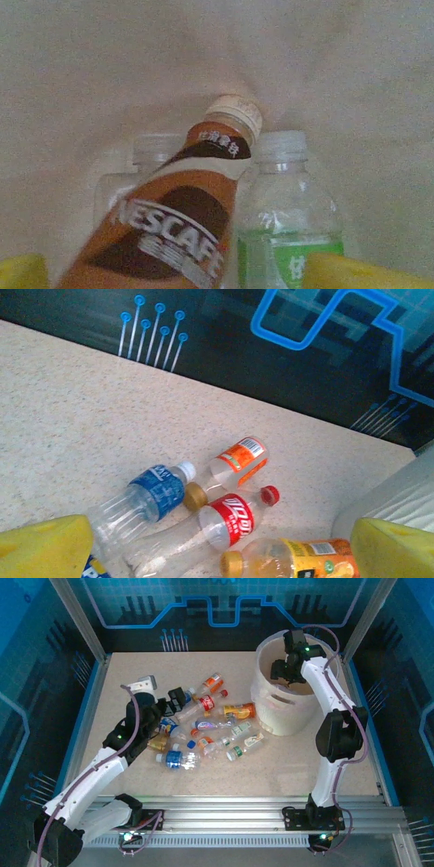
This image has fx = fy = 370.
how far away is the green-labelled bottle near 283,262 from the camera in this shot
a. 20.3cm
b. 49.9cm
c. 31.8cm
a
